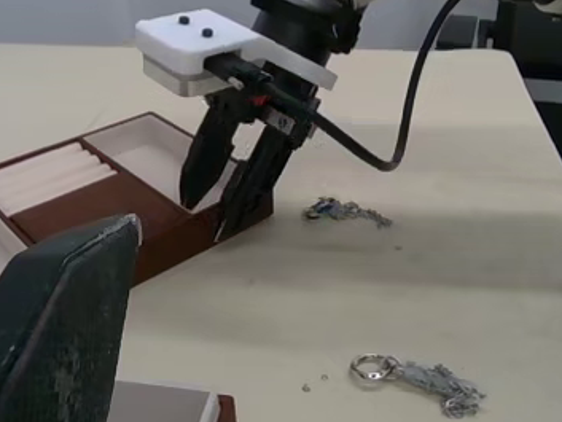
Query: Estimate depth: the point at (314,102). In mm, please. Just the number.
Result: 365
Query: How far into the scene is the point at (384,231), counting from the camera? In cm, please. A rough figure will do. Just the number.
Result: 41
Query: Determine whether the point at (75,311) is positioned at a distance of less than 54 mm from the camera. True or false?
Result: False
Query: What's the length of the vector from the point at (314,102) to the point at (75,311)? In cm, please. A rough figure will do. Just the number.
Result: 30
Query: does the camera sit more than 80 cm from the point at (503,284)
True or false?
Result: False
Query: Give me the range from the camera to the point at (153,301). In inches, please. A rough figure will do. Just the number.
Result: 14
